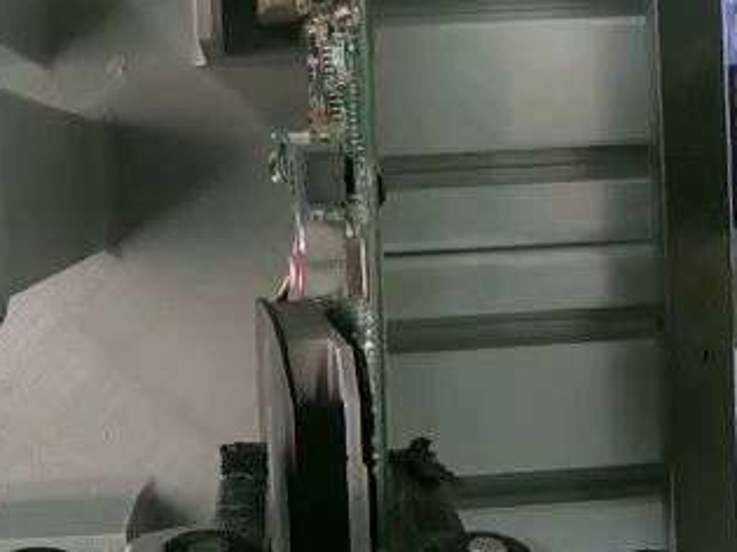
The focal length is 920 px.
Straight-line distance, the surface at (656, 108) to the surface at (628, 214): 2.9 cm.
Looking at the surface at (354, 263) and the surface at (10, 532), the camera sits closer to the surface at (354, 263).
The surface at (656, 108) is at a depth of 21.3 cm.
From where the picture was taken, the surface at (457, 66) is about 22.2 cm away.
The surface at (628, 214) sits 23.0 cm from the camera.
The surface at (431, 277) is at a depth of 22.8 cm.
The estimated depth of the surface at (111, 352) from the camera is 21.6 cm.
